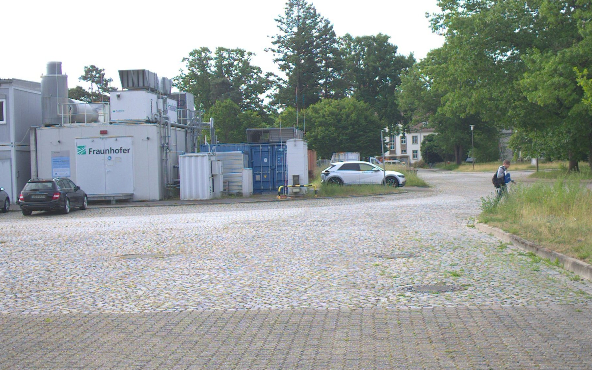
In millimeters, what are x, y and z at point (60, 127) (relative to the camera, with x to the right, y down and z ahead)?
(-10730, -2602, 51179)

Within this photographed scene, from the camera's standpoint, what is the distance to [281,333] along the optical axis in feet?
32.4

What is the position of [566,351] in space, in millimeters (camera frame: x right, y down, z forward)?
(2098, 1278, 8716)

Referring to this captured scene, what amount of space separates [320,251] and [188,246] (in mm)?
3303

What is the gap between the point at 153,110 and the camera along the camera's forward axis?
50909mm

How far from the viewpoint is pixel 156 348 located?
9.35 meters

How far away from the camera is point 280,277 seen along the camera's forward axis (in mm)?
15180

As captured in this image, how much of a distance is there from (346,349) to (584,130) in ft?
199

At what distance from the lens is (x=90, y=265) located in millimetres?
17583

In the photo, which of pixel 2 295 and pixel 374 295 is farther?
pixel 2 295

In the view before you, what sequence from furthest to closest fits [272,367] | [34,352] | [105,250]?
[105,250], [34,352], [272,367]

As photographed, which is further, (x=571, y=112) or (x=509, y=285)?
(x=571, y=112)

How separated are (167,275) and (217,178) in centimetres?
3470

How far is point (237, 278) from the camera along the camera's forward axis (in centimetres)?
1527

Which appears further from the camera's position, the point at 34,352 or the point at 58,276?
the point at 58,276

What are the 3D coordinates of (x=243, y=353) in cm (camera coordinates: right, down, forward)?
(-41, 133, 895)

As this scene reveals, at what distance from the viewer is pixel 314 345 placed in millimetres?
9304

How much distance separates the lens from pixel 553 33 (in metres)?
67.5

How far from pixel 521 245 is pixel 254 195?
3237 centimetres

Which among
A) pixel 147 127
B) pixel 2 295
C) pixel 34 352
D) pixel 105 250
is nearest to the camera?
pixel 34 352

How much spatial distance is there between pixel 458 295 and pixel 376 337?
122 inches

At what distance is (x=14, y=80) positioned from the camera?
51.1 meters

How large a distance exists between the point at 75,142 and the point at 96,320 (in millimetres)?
41091
